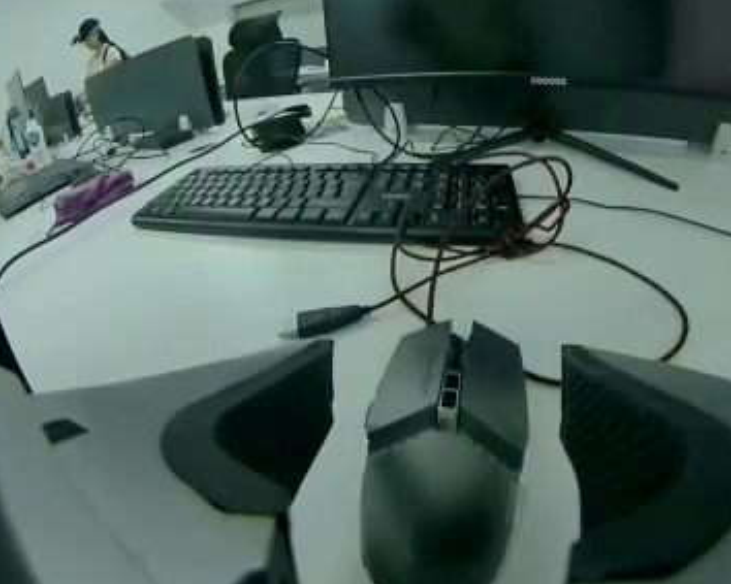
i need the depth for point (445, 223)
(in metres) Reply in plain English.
Point (445, 223) sits 0.248 m from the camera.
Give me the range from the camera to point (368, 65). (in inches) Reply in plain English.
In this image, the depth of point (368, 65) is roughly 14.0 in.
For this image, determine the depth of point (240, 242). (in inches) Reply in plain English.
In this image, the depth of point (240, 242) is roughly 12.1 in.
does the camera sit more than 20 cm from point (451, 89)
yes
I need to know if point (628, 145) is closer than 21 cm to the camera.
no
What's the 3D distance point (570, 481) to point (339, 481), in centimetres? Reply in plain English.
The segment joining point (570, 481) and point (339, 481) has a length of 10.2 cm.
